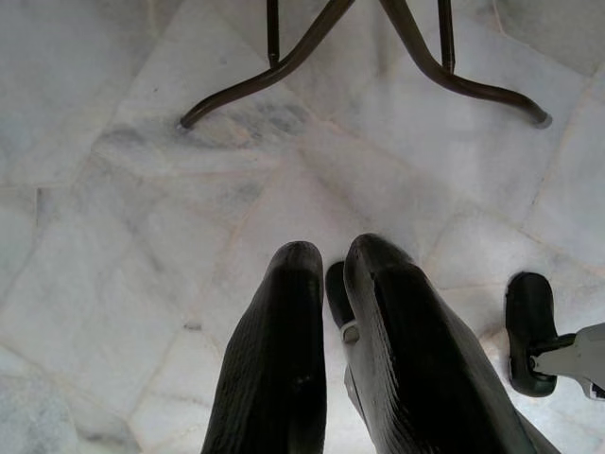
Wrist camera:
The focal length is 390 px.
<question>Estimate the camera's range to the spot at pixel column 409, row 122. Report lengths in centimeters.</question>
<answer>68.6cm.</answer>
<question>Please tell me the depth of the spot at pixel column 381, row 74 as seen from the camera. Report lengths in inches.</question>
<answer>27.4in.</answer>
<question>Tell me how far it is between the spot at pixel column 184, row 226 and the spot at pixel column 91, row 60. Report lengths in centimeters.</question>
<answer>41.4cm.</answer>
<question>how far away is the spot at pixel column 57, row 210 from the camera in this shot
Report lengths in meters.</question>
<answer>0.723m.</answer>
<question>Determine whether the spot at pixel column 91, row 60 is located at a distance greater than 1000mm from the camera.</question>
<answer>No.</answer>
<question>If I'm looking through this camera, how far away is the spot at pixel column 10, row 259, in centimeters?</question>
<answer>72.0cm.</answer>
